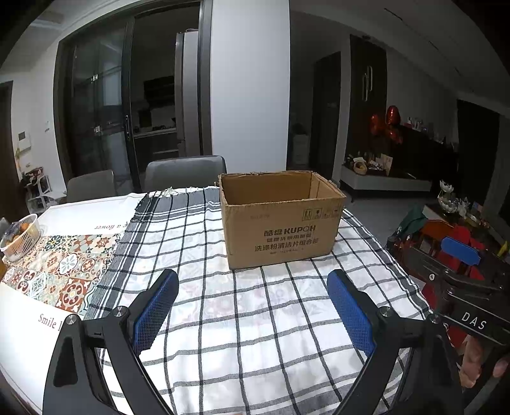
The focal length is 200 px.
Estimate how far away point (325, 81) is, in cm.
247.9
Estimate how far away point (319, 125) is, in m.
3.03
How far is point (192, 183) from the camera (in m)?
0.79
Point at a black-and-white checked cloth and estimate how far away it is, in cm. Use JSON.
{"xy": [242, 319], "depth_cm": 29.2}
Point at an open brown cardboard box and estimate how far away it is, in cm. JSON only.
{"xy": [280, 230], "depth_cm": 35.4}
